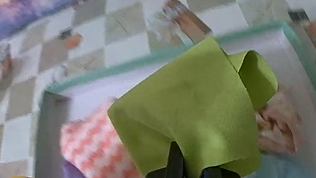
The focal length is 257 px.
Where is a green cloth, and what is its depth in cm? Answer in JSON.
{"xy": [197, 113], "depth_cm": 12.1}
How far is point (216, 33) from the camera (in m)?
0.30
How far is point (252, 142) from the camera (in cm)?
11.5
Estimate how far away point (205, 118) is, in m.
0.12
